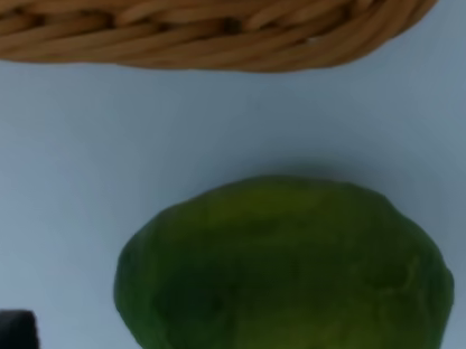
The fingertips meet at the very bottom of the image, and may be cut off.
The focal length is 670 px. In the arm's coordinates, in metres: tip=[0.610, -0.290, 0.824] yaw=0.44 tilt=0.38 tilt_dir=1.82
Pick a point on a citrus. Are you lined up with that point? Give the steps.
Citrus: at (285, 298)
Spot straight below the gripper: (274, 315)
Error right in the image ≈ 0.003 m
Error up in the image ≈ 0.003 m
Image right, in the arm's axes = (cos(yaw), sin(yaw)) = (cos(0.44), sin(0.44)) = (0.905, 0.426)
Image up, in the arm's axes = (-sin(yaw), cos(yaw)) = (-0.426, 0.905)
Move = error right · image right + error up · image up = 0.003 · (0.905, 0.426) + 0.003 · (-0.426, 0.905) = (0.001, 0.004) m
New position = tip + move = (0.610, -0.290) + (0.001, 0.004) = (0.611, -0.286) m
Distance to move = √(0.001² + 0.004²) = 0.004 m
Lined up (within 0.02 m)? 0.004 < 0.02, so yes
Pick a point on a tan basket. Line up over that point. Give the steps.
Tan basket: at (182, 8)
Spot straight below the gripper: (274, 315)
Error right in the image ≈ -0.018 m
Error up in the image ≈ 0.063 m
Image right, in the arm's axes = (cos(yaw), sin(yaw)) = (cos(0.44), sin(0.44)) = (0.905, 0.426)
Image up, in the arm's axes = (-sin(yaw), cos(yaw)) = (-0.426, 0.905)
Move = error right · image right + error up · image up = -0.018 · (0.905, 0.426) + 0.063 · (-0.426, 0.905) = (-0.043, 0.049) m
New position = tip + move = (0.610, -0.290) + (-0.043, 0.049) = (0.567, -0.241) m
Distance to move = √((-0.043)² + 0.049²) = 0.065 m
Lined up before moving (within 0.02 m)? 0.065 ≥ 0.02, so no
